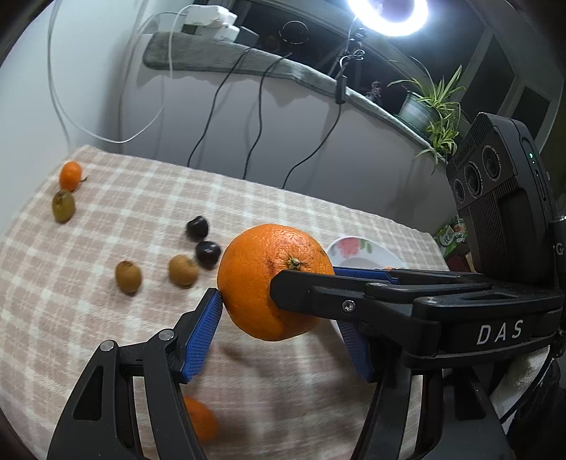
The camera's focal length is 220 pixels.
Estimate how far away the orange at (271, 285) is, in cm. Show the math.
True size ≈ 6.6 cm
Edge pixels: (256, 337), (289, 226)
Apparent size = √((289 − 256)² + (337 − 226)²) = 116 px
Depth = focal length × true size ÷ apparent size = 220 × 6.6 ÷ 116 = 12.5 cm
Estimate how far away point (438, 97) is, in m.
0.447
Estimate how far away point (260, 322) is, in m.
0.105
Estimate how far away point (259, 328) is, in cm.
10.7
